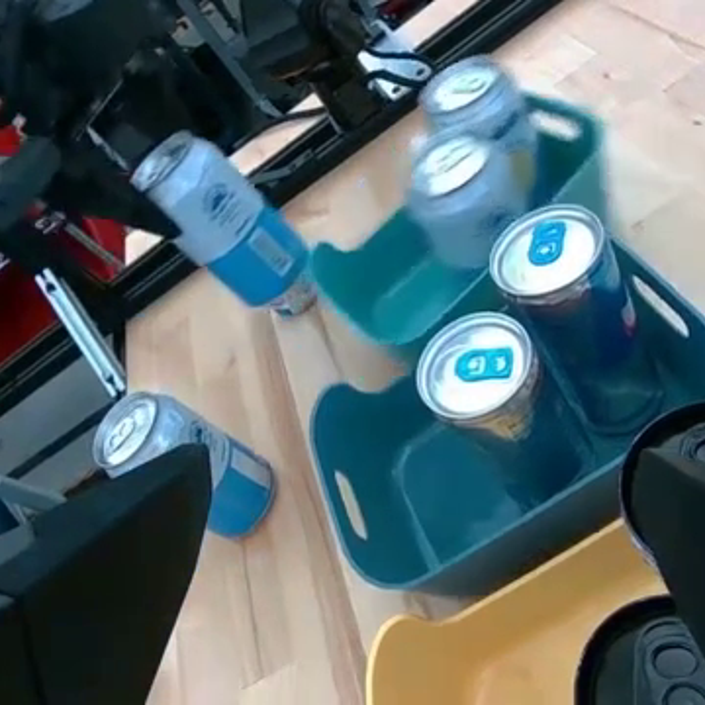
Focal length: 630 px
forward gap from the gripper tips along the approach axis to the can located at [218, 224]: 31 cm
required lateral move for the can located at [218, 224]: left
